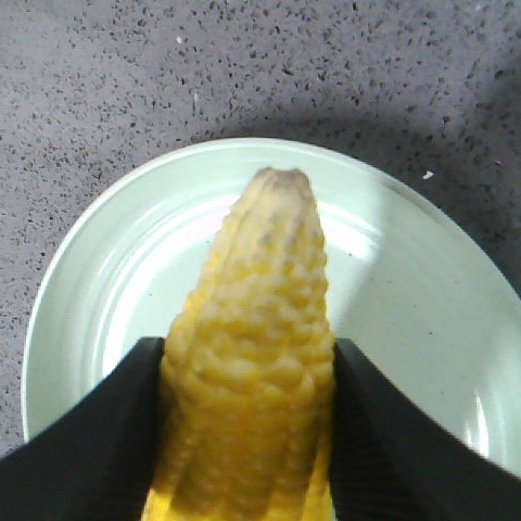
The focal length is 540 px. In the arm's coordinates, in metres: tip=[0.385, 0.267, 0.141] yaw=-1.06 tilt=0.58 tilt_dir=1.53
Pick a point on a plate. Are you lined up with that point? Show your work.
Plate: at (417, 295)
Where the gripper would land: (248, 375)
Offset right in the picture ≈ 0.023 m
Offset up in the picture ≈ 0.011 m
Picture right, in the arm's axes = (cos(yaw), sin(yaw)) = (cos(-1.06), sin(-1.06)) = (0.489, -0.872)
Picture up, in the arm's axes = (-sin(yaw), cos(yaw)) = (0.872, 0.489)
Move = offset right * picture right + offset up * picture up = 0.023 * (0.489, -0.872) + 0.011 * (0.872, 0.489) = (0.021, -0.015) m
Target = tip + move = (0.385, 0.267) + (0.021, -0.015) = (0.406, 0.252) m
Length of the move = sqrt(0.021^2 + (-0.015)^2) = 0.026 m
Lined up (within 0.02 m)? 0.026 >= 0.02, so no
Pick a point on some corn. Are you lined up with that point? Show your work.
Corn: at (249, 369)
Where the gripper would land: (248, 375)
Offset right in the picture ≈ 0.009 m
Offset up in the picture ≈ 0.008 m
Picture right, in the arm's axes = (cos(yaw), sin(yaw)) = (cos(-1.06), sin(-1.06)) = (0.489, -0.872)
Picture up, in the arm's axes = (-sin(yaw), cos(yaw)) = (0.872, 0.489)
Move = offset right * picture right + offset up * picture up = 0.009 * (0.489, -0.872) + 0.008 * (0.872, 0.489) = (0.011, -0.004) m
Target = tip + move = (0.385, 0.267) + (0.011, -0.004) = (0.396, 0.263) m
Length of the move = sqrt(0.011^2 + (-0.004)^2) = 0.012 m
Lined up (within 0.02 m)? 0.012 < 0.02, so yes
